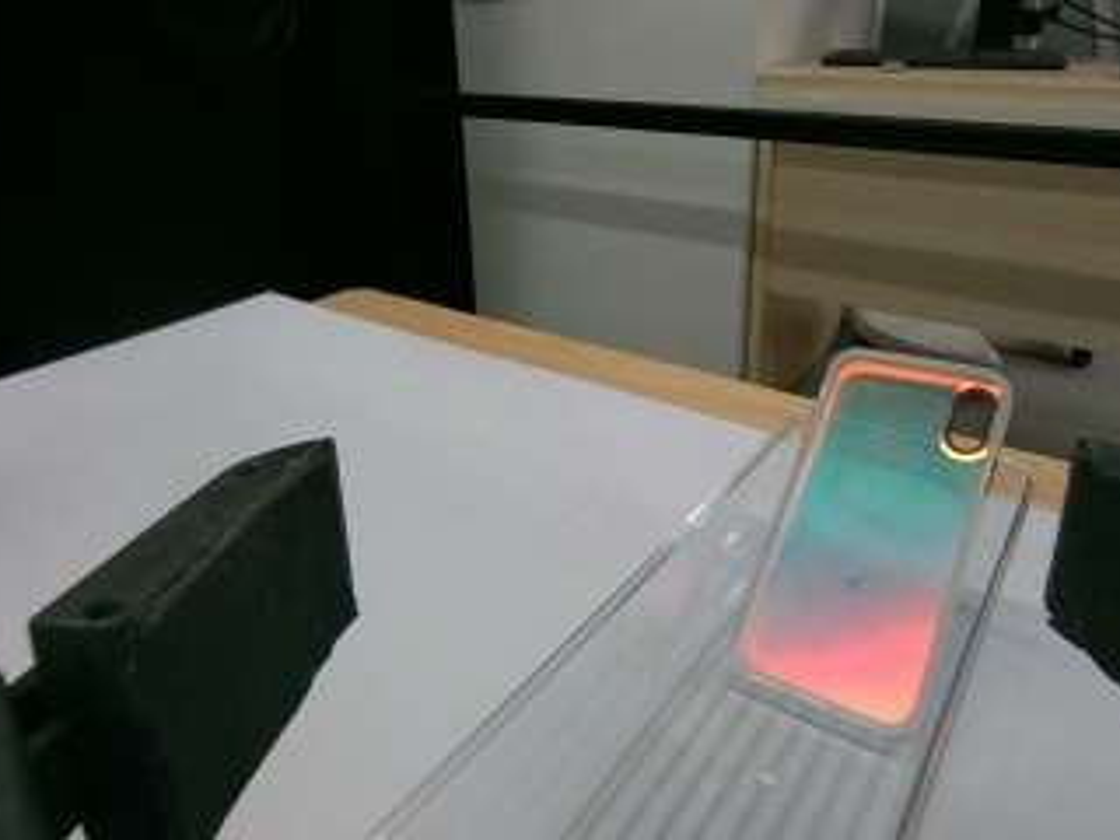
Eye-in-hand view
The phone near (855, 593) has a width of 0.069 meters.
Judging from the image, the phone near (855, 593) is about 0.146 meters long.
